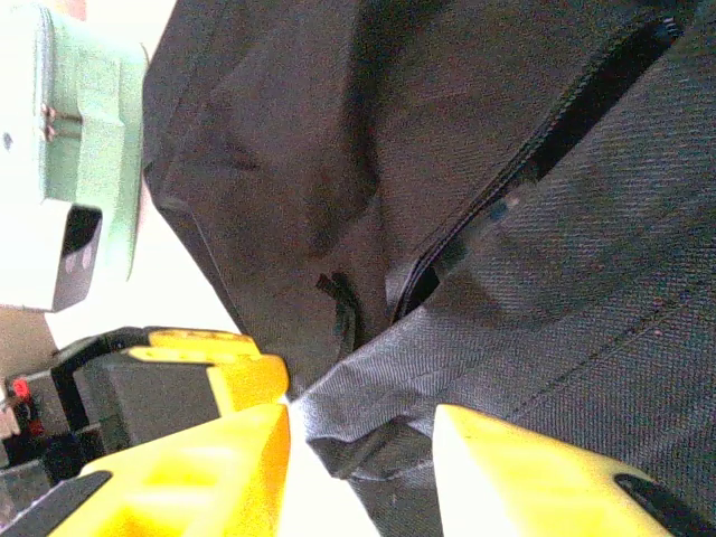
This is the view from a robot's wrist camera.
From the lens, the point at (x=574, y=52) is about 10.7 centimetres away.
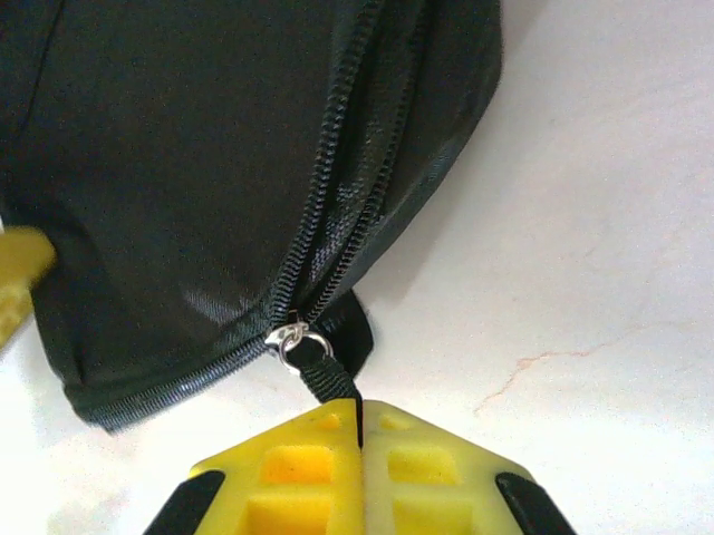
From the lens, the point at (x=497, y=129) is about 15.5 centimetres away.
